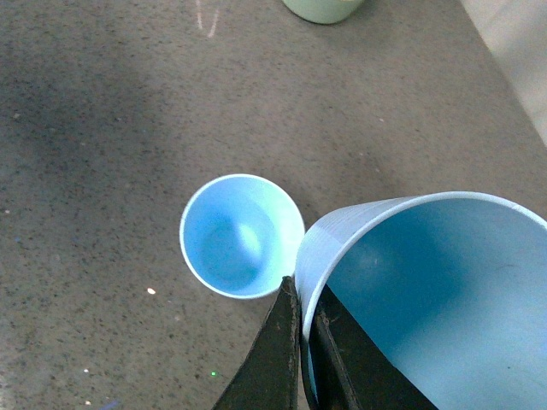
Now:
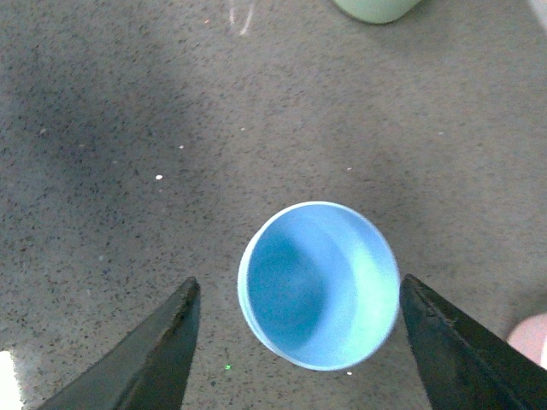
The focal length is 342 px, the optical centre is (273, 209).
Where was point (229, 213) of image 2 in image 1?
[187, 188]
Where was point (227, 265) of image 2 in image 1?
hidden
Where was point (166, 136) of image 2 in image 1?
[130, 121]
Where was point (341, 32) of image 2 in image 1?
[291, 31]
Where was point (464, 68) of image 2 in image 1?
[404, 64]
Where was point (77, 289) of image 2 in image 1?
[47, 256]
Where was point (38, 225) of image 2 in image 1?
[11, 198]
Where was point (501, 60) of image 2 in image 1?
[437, 57]
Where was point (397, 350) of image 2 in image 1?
hidden
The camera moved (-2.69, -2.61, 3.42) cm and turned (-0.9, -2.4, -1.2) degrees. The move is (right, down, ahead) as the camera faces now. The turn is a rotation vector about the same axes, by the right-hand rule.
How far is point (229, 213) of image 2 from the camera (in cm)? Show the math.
Match in image 1: (187, 188)
Lens distortion: small
Without the rotation = (187, 188) rotated by (0.9, 2.4, 1.2) degrees = (203, 181)
Shift in y = 181 - 213 = -32 px
Pixels from centre = 181 - 209 = -28 px
Depth = (focal length * move down - pixels from centre * move ahead) / shift = (342 * (-2.61) - (-28) * 3.42) / (-32) = (-892.62 - (-95.76)) / (-32) = -796.86 / (-32) = 24.9 cm
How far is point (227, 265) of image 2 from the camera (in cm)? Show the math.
Match in image 1: hidden, so can't triangulate
Depth by eye: about 24.1 cm
